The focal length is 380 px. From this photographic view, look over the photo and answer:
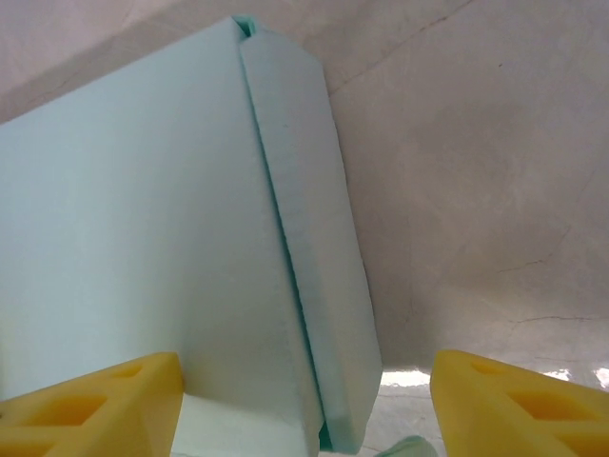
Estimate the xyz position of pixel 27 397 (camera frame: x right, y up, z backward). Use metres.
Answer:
(-0.051, -0.031, -0.069)

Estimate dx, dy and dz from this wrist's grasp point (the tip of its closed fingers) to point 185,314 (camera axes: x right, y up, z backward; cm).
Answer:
(-3.0, 1.4, 0.0)

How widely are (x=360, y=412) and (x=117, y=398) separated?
0.06m

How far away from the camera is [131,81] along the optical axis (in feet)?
0.29

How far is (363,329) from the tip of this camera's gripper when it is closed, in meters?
0.03

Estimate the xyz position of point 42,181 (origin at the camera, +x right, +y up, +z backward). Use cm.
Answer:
(-7.4, 1.4, -10.6)

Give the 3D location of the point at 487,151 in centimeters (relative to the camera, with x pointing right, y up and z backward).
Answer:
(5.2, 2.2, -10.3)

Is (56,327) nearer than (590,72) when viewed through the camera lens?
No

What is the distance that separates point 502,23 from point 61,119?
11.9 cm

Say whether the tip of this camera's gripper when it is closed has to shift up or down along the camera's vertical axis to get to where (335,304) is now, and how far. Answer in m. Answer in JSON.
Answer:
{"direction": "up", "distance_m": 0.017}

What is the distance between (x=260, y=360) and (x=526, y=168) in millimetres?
85

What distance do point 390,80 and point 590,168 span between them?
57 millimetres

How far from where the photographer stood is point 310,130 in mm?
92

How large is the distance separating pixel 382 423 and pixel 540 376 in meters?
0.07

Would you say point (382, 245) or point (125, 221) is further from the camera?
point (382, 245)

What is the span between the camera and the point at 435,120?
10.6 cm

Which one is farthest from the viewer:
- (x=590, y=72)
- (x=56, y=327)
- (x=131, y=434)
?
(x=56, y=327)

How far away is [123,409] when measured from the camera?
6.6 cm

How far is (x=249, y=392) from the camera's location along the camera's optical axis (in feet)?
0.29

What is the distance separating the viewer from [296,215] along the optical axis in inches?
3.21

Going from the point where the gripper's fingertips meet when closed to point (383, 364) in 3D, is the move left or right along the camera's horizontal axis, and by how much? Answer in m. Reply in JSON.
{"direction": "right", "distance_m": 0.027}

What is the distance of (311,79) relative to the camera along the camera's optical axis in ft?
0.33

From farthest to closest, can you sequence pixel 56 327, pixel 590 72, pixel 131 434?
pixel 56 327 → pixel 590 72 → pixel 131 434

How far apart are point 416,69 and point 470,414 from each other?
88 millimetres

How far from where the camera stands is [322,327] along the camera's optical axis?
3.37 inches

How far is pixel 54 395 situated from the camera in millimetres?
70
